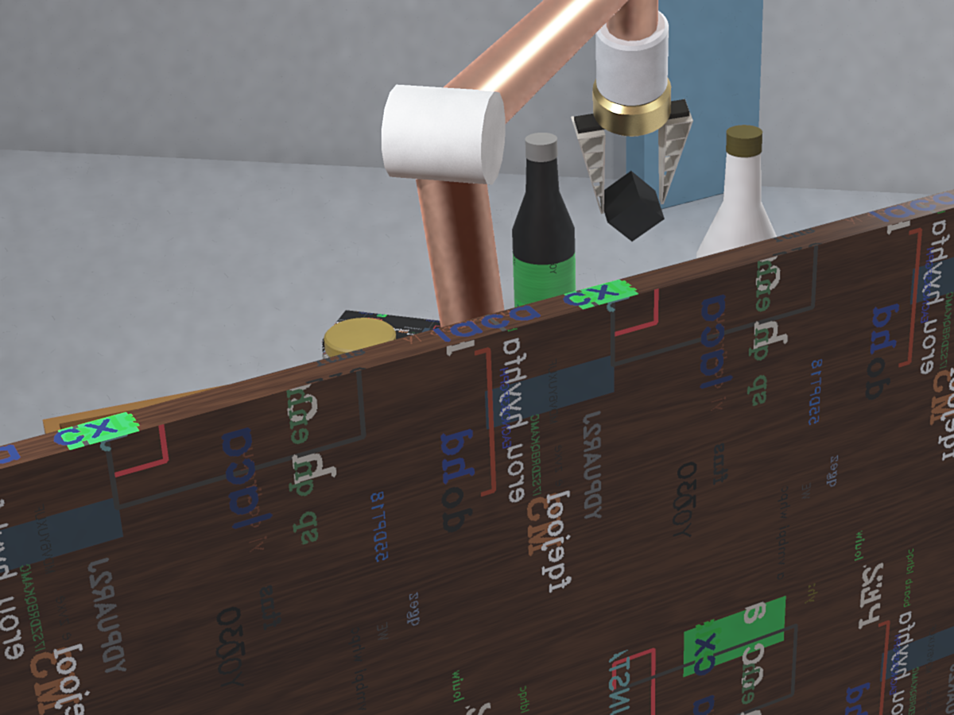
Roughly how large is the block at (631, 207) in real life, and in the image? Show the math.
Real span ≈ 5.4 cm
Edges: (614, 183), (648, 229)
Span in the image = √((648 - 614)² + (229 - 183)²) = 57 px
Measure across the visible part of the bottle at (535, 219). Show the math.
Real span ≈ 5.2 cm
Edges: (515, 220), (570, 218)
Span in the image = √((570 - 515)² + (220 - 218)²) = 55 px
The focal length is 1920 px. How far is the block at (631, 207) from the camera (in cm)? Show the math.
Distance = focal length × real span / span in the image = 1920 × 5.4 / 57 = 181.9 cm
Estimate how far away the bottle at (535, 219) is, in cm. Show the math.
Distance = focal length × real span / span in the image = 1920 × 5.2 / 55 = 181.5 cm
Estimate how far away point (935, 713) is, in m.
1.270
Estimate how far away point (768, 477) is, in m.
1.104
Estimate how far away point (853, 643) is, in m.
1.202
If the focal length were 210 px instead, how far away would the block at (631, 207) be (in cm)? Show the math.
Distance = focal length × real span / span in the image = 210 × 5.4 / 57 = 19.9 cm
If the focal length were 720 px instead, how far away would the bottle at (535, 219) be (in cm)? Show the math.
Distance = focal length × real span / span in the image = 720 × 5.2 / 55 = 68.1 cm
